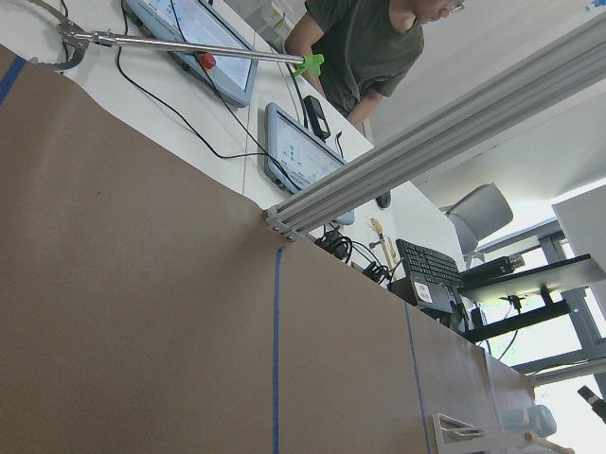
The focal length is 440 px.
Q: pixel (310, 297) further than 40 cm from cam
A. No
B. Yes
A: B
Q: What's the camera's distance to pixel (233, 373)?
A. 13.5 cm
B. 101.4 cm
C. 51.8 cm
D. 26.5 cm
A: C
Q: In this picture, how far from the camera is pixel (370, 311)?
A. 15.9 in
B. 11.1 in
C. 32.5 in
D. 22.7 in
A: C
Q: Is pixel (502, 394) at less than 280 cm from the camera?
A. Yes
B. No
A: A
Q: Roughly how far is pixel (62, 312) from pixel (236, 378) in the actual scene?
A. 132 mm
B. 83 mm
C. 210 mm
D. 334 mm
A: C
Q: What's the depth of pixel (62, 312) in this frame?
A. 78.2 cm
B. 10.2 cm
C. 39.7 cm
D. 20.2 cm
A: C
